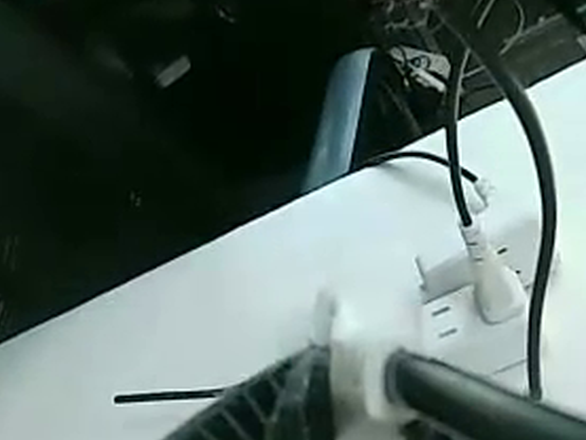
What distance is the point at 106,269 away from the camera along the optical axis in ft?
1.904

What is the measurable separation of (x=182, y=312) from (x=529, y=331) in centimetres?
18.9

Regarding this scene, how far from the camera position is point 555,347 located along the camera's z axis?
1.079 ft

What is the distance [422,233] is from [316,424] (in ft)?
0.948

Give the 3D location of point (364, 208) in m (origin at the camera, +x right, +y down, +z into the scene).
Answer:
(0.033, -0.005, 0.440)

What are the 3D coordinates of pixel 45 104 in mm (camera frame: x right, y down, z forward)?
(-128, -60, 524)

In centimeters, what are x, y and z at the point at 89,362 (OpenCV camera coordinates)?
(-9.3, 6.7, 45.9)

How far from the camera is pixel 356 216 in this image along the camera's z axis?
1.441 feet

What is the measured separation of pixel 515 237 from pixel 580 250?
0.097ft

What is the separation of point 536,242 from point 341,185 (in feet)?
0.450

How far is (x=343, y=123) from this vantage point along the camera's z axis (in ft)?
2.337

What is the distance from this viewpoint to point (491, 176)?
16.25 inches

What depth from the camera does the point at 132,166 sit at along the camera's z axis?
0.547 m

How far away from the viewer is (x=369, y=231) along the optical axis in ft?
1.402

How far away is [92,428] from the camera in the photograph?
424mm

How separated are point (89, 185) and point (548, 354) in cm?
30.6

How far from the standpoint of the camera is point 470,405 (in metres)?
0.107
